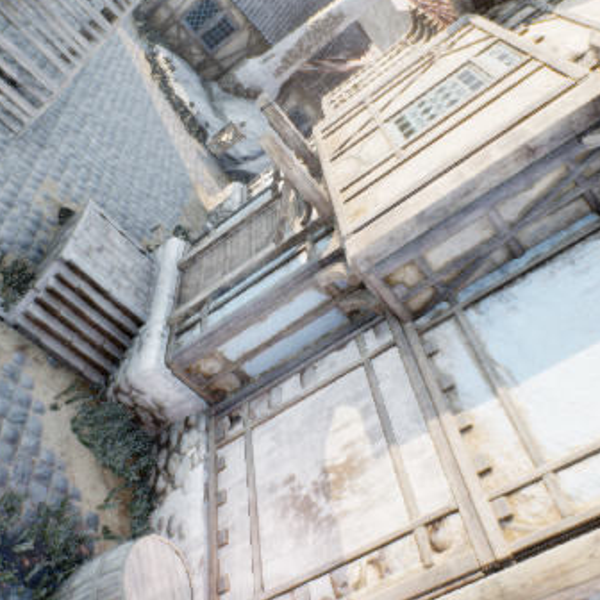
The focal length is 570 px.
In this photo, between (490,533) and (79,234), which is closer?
(490,533)

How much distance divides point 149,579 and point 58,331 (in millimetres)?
3338

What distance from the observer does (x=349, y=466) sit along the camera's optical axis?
6.22 metres

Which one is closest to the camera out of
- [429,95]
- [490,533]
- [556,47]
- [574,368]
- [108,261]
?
[490,533]

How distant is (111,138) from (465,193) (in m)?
8.97

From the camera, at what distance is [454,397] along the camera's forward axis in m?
5.91

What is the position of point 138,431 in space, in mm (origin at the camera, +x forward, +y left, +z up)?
(7816, 2175, -1705)

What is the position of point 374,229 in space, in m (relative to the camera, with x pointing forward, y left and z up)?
(6.30, -0.81, 0.81)

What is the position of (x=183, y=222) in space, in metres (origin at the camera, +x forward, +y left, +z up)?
(13.02, 2.73, 1.85)

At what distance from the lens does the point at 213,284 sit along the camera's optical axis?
809 centimetres

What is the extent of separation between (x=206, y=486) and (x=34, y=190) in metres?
5.37

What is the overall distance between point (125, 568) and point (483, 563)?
3.07 meters

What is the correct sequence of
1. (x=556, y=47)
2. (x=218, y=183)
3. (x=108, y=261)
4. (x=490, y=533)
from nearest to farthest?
(x=490, y=533), (x=556, y=47), (x=108, y=261), (x=218, y=183)

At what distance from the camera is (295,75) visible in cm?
2008

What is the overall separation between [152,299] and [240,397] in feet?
7.04

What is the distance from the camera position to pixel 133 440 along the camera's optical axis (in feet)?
25.4

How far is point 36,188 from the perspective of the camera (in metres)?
8.97

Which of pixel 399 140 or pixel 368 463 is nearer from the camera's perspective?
pixel 368 463

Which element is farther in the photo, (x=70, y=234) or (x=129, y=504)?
(x=70, y=234)

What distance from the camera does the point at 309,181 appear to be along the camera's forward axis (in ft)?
23.0

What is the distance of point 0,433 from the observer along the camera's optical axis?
6.29 m

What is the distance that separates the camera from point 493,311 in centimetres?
619

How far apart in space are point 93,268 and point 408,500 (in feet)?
16.6
